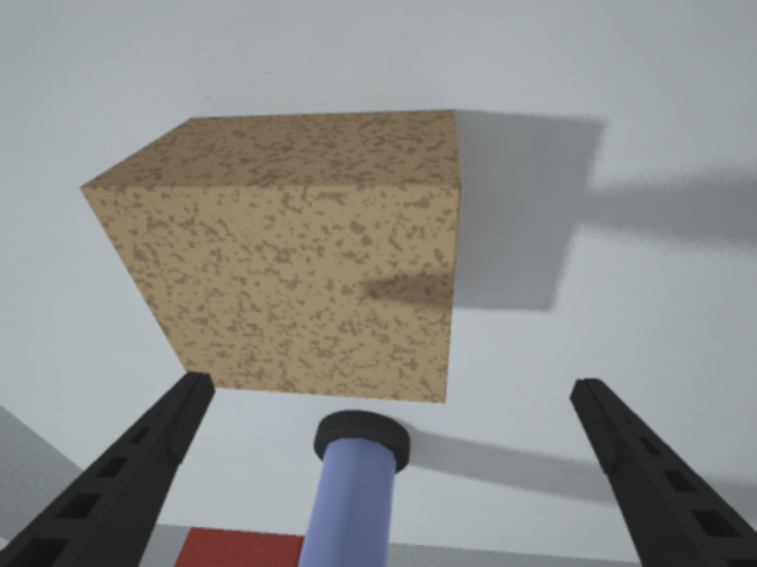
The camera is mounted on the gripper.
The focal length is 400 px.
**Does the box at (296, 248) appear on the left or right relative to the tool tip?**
left

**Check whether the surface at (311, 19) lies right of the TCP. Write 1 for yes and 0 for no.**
0

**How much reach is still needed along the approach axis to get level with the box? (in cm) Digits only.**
4.7

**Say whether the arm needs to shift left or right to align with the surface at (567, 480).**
right

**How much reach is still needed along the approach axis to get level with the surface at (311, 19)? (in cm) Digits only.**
12.4

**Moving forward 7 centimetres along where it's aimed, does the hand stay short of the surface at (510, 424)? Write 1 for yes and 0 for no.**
1

